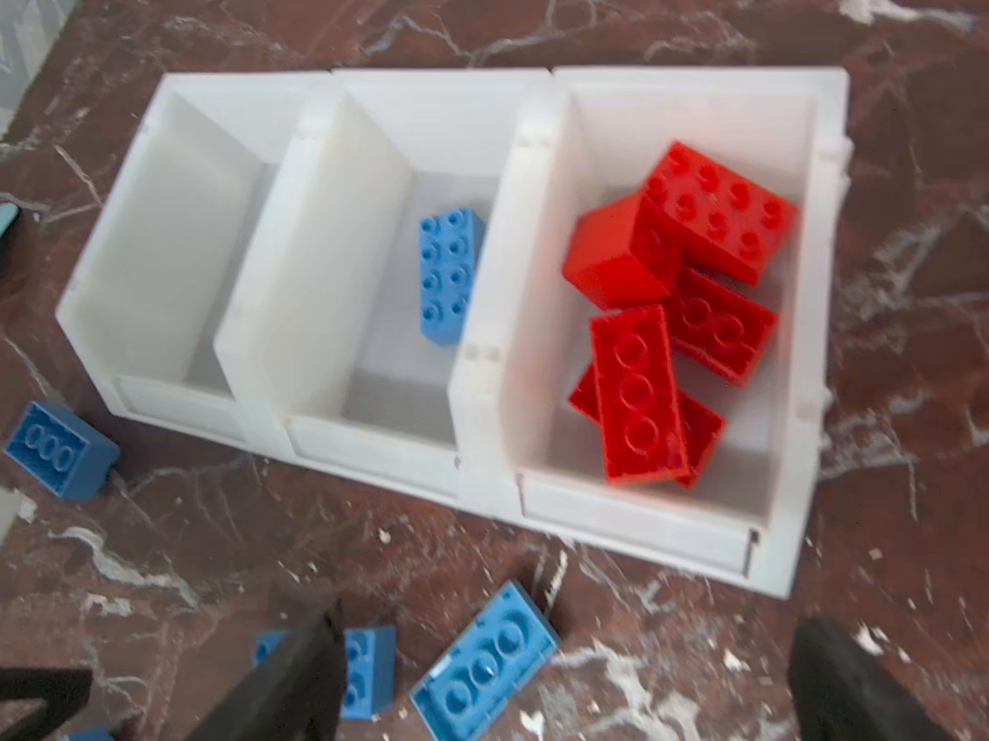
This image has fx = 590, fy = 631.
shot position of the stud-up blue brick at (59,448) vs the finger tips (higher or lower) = higher
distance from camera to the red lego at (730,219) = 25 cm
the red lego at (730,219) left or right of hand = right
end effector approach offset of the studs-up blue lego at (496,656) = 11 cm
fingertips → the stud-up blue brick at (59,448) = 39 cm
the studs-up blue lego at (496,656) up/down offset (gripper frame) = down: 16 cm
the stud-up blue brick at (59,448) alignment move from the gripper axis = left: 29 cm; down: 14 cm
